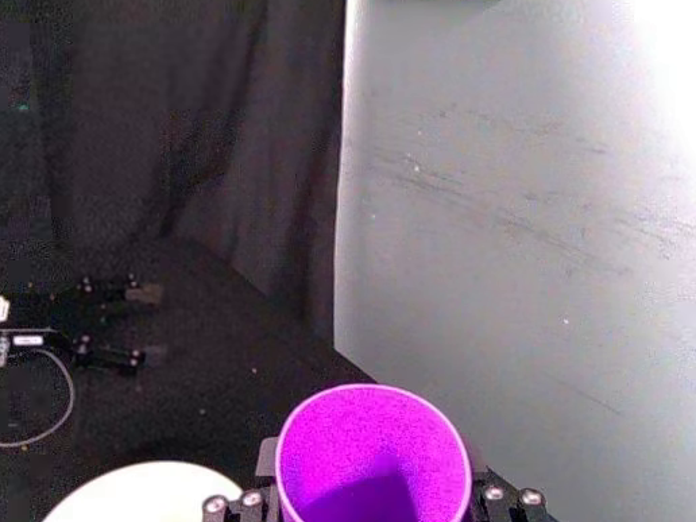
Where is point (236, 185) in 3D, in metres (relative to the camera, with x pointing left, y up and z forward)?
(0.214, 0.145, 1.012)

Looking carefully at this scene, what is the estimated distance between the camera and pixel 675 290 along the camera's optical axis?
644mm

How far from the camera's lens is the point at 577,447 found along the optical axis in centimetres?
77.9

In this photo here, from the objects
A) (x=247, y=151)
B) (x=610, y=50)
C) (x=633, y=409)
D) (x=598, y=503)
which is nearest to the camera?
(x=610, y=50)

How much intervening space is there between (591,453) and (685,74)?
1.679 ft

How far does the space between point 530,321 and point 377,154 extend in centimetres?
40.9

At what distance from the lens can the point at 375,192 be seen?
1007 mm

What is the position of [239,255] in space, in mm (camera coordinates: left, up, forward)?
(219, 11, 1063)

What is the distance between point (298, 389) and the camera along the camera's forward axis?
597mm

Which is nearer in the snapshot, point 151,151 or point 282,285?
point 151,151

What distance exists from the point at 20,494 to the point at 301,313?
2.162 feet

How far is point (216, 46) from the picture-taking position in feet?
2.881

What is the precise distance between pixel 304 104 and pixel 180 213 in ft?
0.998

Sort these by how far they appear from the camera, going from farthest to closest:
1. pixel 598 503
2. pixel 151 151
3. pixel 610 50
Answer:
pixel 151 151 → pixel 598 503 → pixel 610 50

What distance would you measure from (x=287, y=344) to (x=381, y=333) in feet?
1.381

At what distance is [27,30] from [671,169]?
0.853 meters

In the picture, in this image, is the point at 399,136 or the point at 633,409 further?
the point at 399,136

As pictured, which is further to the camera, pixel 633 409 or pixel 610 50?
pixel 633 409

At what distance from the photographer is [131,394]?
0.551m

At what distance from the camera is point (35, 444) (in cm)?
46.6

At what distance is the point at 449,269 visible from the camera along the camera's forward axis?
2.956 feet

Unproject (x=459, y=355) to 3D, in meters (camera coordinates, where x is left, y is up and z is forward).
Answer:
(-0.190, -0.162, 0.917)

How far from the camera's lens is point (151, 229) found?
0.949 m
